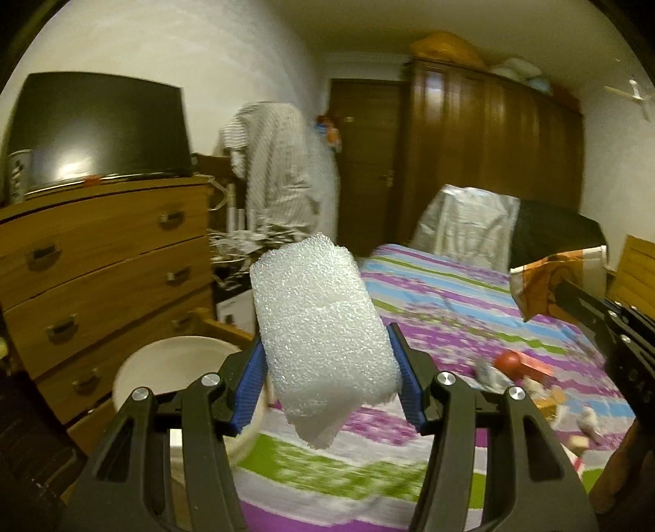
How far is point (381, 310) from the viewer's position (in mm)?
643

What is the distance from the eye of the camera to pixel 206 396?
65 mm

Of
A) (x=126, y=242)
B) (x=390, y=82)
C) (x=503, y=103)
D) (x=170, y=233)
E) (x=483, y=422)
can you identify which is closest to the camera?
(x=483, y=422)

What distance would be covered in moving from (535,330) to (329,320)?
0.861 meters

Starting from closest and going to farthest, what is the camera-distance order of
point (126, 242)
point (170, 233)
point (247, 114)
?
point (126, 242) → point (170, 233) → point (247, 114)

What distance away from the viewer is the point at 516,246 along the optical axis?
150.5 cm

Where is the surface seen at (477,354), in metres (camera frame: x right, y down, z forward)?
(0.340, 0.192, 0.490)

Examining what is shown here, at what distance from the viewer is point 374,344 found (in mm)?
96

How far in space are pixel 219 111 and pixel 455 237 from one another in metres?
1.685

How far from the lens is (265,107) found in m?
1.247

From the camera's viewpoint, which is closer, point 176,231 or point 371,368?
point 371,368

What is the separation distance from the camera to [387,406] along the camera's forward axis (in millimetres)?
341

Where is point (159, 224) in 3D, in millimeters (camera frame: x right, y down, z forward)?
(-504, -138, 609)

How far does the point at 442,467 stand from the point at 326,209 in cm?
197.0

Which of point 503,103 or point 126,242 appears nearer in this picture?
point 126,242

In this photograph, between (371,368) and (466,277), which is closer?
(371,368)

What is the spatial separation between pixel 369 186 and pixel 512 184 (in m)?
1.478

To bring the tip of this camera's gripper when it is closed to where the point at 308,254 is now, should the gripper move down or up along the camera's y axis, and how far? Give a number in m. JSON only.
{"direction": "up", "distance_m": 0.043}

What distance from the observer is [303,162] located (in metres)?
1.422

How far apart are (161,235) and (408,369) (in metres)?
0.773

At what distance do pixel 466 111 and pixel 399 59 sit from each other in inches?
42.98

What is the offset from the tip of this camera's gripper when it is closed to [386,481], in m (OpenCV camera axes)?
(0.064, 0.207, 0.077)

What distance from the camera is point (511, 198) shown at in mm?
1609

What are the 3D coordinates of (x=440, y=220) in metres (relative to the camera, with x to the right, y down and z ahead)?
(0.755, -0.351, 1.588)

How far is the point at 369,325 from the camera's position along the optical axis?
0.333 feet

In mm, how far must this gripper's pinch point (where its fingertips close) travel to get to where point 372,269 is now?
852

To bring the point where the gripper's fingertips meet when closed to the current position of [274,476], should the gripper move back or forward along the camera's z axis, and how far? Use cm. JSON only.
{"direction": "forward", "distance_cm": 7.8}
